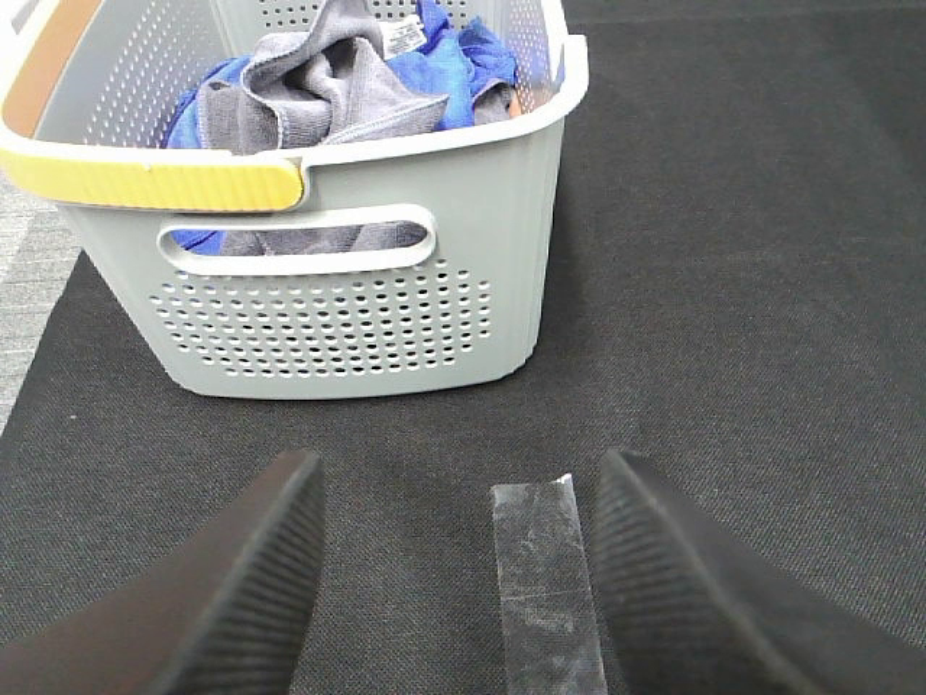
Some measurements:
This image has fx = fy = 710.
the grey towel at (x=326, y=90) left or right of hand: left
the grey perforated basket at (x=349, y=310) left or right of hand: left
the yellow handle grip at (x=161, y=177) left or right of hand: left
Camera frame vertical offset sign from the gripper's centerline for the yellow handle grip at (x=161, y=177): up
